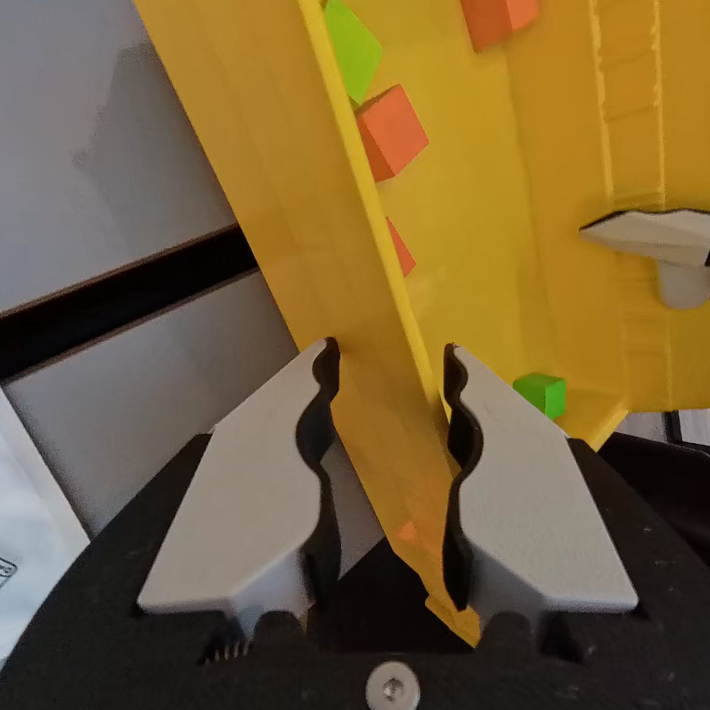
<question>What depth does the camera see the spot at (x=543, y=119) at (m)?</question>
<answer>approximately 0.257 metres</answer>
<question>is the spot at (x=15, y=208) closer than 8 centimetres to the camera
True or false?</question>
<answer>false</answer>
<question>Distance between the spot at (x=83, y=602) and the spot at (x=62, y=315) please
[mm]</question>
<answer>approximately 141 millimetres</answer>
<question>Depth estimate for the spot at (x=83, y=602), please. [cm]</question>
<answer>approximately 6.5 centimetres</answer>
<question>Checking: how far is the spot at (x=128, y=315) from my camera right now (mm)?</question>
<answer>approximately 190 millimetres</answer>
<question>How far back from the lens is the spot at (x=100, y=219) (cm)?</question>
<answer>approximately 17.5 centimetres</answer>
